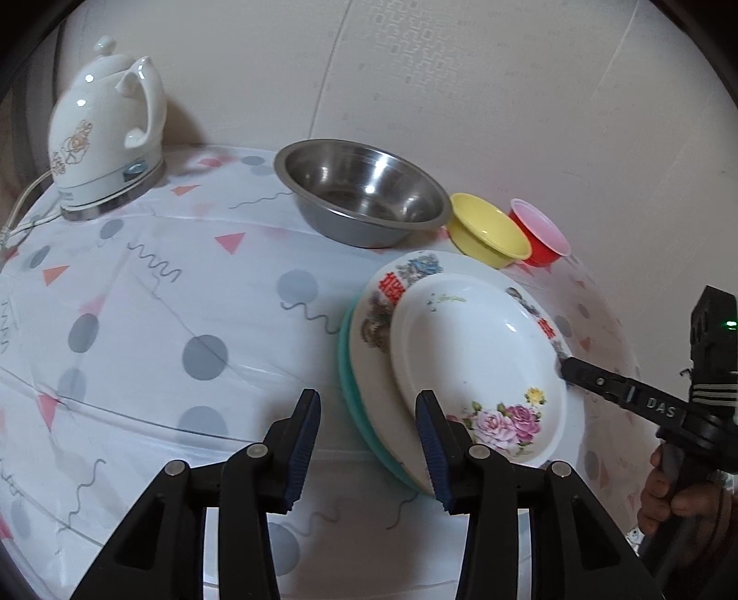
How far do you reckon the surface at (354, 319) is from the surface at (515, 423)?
The straight-line distance between the surface at (354, 319) and the surface at (515, 423) is 13.7 cm.

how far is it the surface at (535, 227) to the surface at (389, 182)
Measured point to point, the surface at (535, 227) and the surface at (389, 182) are 25.5 cm apart.

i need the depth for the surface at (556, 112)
The surface at (556, 112) sits 28.1 cm from the camera.

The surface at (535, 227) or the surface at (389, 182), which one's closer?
In the comparison between the surface at (389, 182) and the surface at (535, 227), the closer to the camera is the surface at (389, 182).

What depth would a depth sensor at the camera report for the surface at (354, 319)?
Seen from the camera, the surface at (354, 319) lies at a depth of 15.6 cm.

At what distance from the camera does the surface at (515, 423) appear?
From where the picture was taken, the surface at (515, 423) is about 17.5 cm away.

